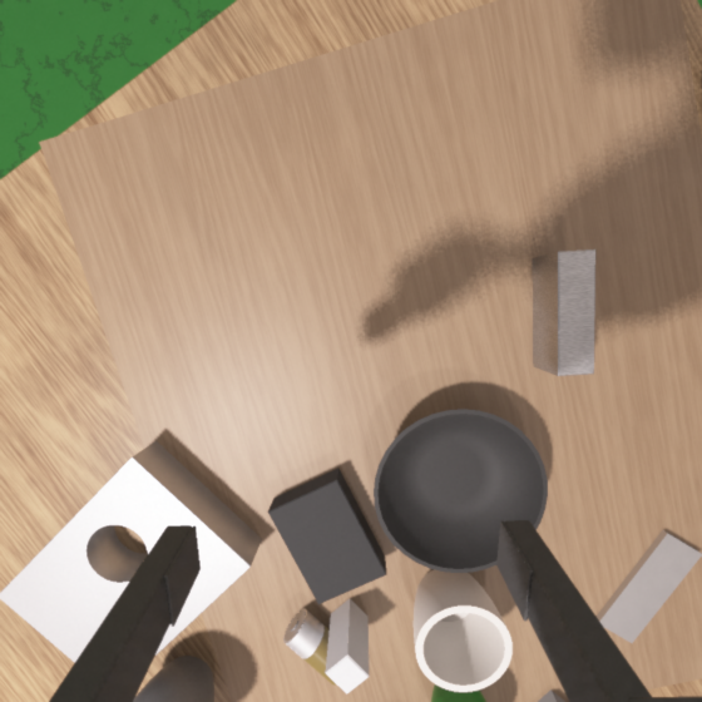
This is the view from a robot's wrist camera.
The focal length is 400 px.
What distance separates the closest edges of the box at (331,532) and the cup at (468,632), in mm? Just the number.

29

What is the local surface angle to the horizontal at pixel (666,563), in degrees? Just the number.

0

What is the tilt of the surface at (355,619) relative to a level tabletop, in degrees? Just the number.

90

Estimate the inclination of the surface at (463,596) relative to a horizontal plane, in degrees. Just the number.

87

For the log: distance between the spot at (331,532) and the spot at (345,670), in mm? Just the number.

86

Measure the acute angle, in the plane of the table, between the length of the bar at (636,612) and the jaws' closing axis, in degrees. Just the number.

59

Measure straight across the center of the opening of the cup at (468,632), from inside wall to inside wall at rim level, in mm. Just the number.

54

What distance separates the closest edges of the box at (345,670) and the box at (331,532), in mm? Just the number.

20

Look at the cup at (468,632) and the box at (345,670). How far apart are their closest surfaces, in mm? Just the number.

34

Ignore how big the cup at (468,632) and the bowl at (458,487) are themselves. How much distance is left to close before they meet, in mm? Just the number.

12

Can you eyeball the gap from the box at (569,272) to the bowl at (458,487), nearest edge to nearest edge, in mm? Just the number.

42

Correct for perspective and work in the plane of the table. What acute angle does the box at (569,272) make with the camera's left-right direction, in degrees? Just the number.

86

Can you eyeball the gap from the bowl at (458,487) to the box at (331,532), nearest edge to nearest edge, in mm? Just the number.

18

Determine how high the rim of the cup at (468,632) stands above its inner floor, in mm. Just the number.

46

